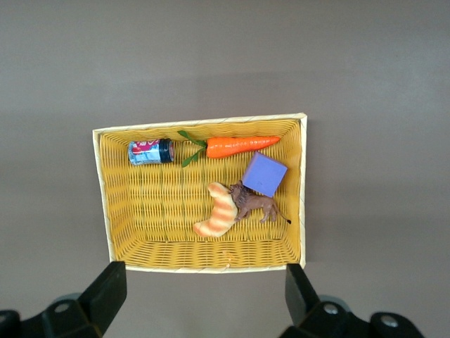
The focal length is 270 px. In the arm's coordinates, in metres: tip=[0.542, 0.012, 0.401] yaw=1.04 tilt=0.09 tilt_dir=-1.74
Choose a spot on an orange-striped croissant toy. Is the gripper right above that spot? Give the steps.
Orange-striped croissant toy: at (223, 214)
Spot straight below the gripper: (235, 170)
Gap right in the image ≈ -0.022 m
Gap up in the image ≈ -0.083 m
Image right, in the arm's axes = (cos(yaw), sin(yaw)) = (cos(1.04), sin(1.04)) = (0.506, 0.862)
Image up, in the arm's axes = (-sin(yaw), cos(yaw)) = (-0.862, 0.506)
Move = gap right · image right + gap up · image up = -0.022 · (0.506, 0.862) + (-0.083) · (-0.862, 0.506) = (0.060, -0.061) m
Goal = tip + move = (0.542, 0.012) + (0.060, -0.061) = (0.602, -0.049) m
Length of the move = √(0.060² + (-0.061)²) = 0.086 m
Lined up (within 0.02 m)? 0.086 ≥ 0.02, so no
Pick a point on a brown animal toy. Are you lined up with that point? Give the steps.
Brown animal toy: at (246, 200)
Spot straight below the gripper: (235, 170)
Gap right in the image ≈ 0.022 m
Gap up in the image ≈ -0.054 m
Image right, in the arm's axes = (cos(yaw), sin(yaw)) = (cos(1.04), sin(1.04)) = (0.506, 0.862)
Image up, in the arm's axes = (-sin(yaw), cos(yaw)) = (-0.862, 0.506)
Move = gap right · image right + gap up · image up = 0.022 · (0.506, 0.862) + (-0.054) · (-0.862, 0.506) = (0.058, -0.008) m
Goal = tip + move = (0.542, 0.012) + (0.058, -0.008) = (0.600, 0.004) m
Length of the move = √(0.058² + (-0.008)²) = 0.059 m
Lined up (within 0.02 m)? 0.059 ≥ 0.02, so no
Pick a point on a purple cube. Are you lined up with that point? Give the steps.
Purple cube: at (264, 172)
Spot straight below the gripper: (235, 170)
Gap right in the image ≈ 0.055 m
Gap up in the image ≈ 0.005 m
Image right, in the arm's axes = (cos(yaw), sin(yaw)) = (cos(1.04), sin(1.04)) = (0.506, 0.862)
Image up, in the arm's axes = (-sin(yaw), cos(yaw)) = (-0.862, 0.506)
Move = gap right · image right + gap up · image up = 0.055 · (0.506, 0.862) + 0.005 · (-0.862, 0.506) = (0.024, 0.050) m
Goal = tip + move = (0.542, 0.012) + (0.024, 0.050) = (0.566, 0.062) m
Length of the move = √(0.024² + 0.050²) = 0.055 m
Lined up (within 0.02 m)? 0.055 ≥ 0.02, so no
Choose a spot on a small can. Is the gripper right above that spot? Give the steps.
Small can: at (153, 151)
Spot straight below the gripper: (235, 170)
Gap right in the image ≈ -0.151 m
Gap up in the image ≈ 0.045 m
Image right, in the arm's axes = (cos(yaw), sin(yaw)) = (cos(1.04), sin(1.04)) = (0.506, 0.862)
Image up, in the arm's axes = (-sin(yaw), cos(yaw)) = (-0.862, 0.506)
Move = gap right · image right + gap up · image up = -0.151 · (0.506, 0.862) + 0.045 · (-0.862, 0.506) = (-0.115, -0.107) m
Goal = tip + move = (0.542, 0.012) + (-0.115, -0.107) = (0.427, -0.095) m
Length of the move = √((-0.115)² + (-0.107)²) = 0.157 m
Lined up (within 0.02 m)? 0.157 ≥ 0.02, so no
